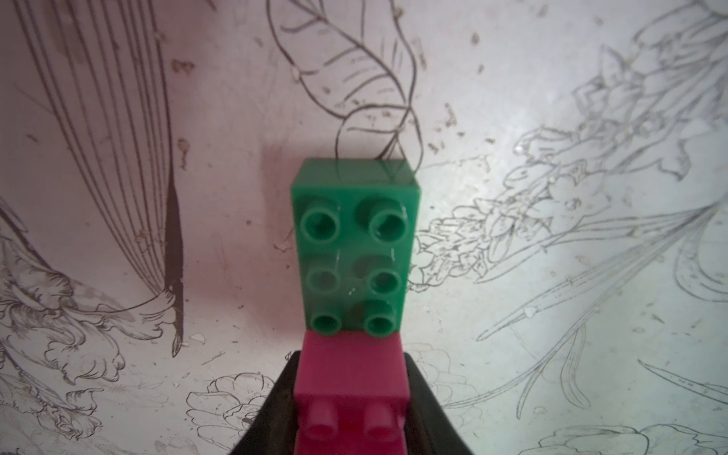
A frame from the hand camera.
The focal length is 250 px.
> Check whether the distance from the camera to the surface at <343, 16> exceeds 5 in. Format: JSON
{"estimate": false}
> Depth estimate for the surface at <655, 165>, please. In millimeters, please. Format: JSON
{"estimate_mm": 73}
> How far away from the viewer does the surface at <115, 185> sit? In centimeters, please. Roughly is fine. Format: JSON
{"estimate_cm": 9}
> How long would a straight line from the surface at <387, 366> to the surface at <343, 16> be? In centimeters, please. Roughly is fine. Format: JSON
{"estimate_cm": 9}
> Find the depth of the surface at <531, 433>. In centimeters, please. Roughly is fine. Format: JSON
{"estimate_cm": 15}
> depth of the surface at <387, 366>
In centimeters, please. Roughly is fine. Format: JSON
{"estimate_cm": 8}
